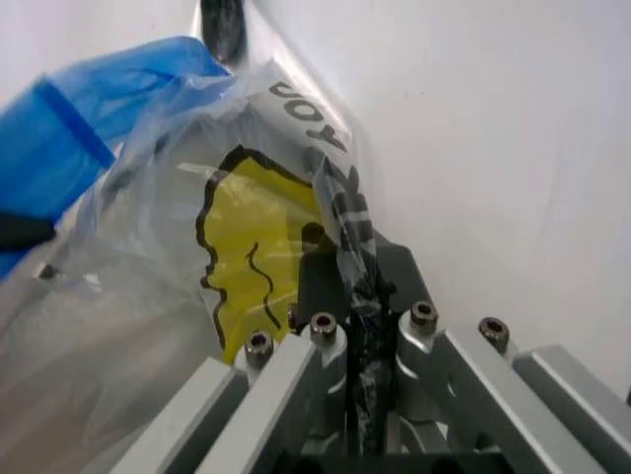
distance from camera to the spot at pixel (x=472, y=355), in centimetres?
Somewhere near 7.4 cm.
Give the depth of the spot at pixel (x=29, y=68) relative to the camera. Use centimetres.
The camera is 51.6 cm from the spot at pixel (x=29, y=68).
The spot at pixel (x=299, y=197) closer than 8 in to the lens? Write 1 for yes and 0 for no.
1
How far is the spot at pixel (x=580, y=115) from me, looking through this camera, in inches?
The camera is 12.1 in from the spot at pixel (x=580, y=115).
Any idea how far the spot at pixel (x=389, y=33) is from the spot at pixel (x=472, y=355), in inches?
Best guess: 12.8 in.
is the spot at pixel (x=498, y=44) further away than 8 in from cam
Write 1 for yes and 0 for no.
1
